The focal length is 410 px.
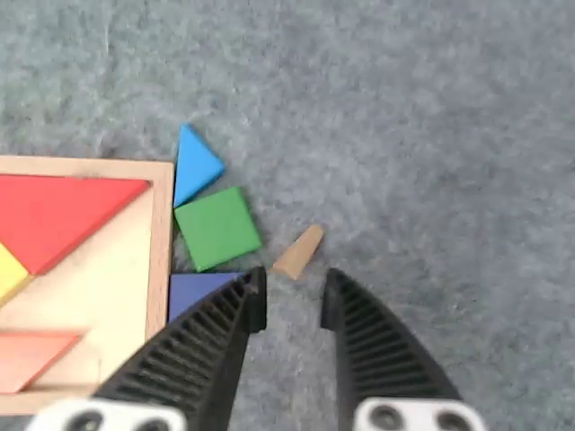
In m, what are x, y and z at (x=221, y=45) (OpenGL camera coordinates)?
(-0.037, 0.097, -0.239)

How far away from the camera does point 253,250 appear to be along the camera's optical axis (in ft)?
0.699

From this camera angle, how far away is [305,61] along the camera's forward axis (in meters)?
0.244

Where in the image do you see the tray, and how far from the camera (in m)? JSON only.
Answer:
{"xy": [162, 236], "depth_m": 0.206}

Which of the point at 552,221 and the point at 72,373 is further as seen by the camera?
the point at 552,221

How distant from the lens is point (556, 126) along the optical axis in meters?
0.257

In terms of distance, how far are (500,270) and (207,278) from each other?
16.5cm

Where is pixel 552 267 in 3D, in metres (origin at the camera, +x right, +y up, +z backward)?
(0.156, -0.033, -0.238)

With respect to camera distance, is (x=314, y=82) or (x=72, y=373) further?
(x=314, y=82)

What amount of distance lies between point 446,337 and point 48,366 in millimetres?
201

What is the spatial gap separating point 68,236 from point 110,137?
5.8 cm

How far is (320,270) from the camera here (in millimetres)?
221

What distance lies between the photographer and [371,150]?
0.782ft

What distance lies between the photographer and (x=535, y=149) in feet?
0.827

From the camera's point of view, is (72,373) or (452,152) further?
(452,152)

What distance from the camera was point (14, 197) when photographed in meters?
0.198

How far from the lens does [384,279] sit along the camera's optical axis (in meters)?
0.225

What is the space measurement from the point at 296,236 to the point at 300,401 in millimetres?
84

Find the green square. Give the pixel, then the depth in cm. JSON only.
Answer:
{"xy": [218, 229], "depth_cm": 21.2}
